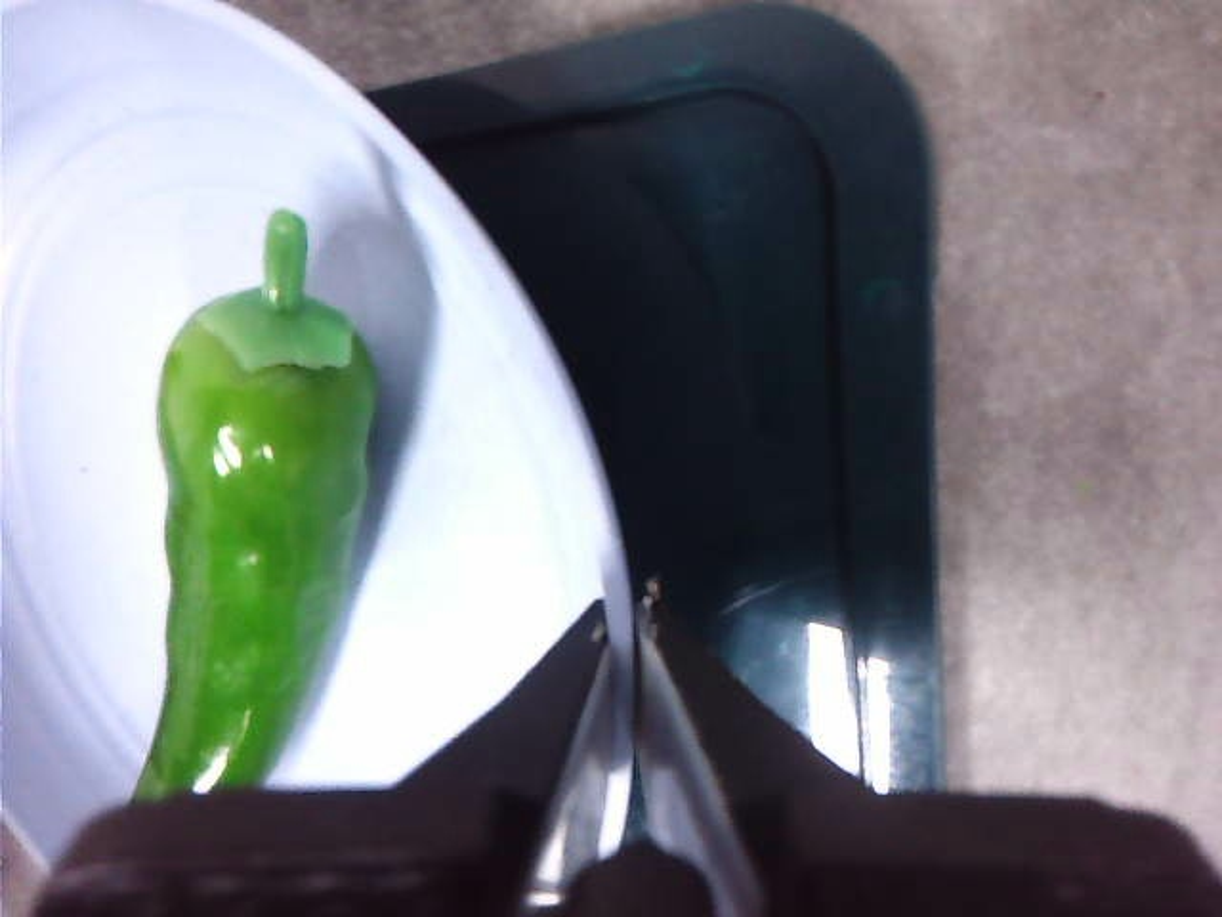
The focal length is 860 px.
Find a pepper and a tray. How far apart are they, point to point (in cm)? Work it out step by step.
Pepper: at (258, 516), depth: about 14.2 cm
Tray: at (764, 381), depth: about 13.4 cm
Gap across the image: about 8.5 cm
Depth gap = 14.2 - 13.4 = 0.8 cm
Straight-line distance = sqrt(gap across the image^2 + depth gap^2) = sqrt(8.5^2 + 0.8^2) = 8.5 cm
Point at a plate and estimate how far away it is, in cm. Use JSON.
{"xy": [476, 516], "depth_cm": 15.3}
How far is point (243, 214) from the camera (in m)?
0.156
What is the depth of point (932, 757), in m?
0.136
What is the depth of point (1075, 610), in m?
0.125
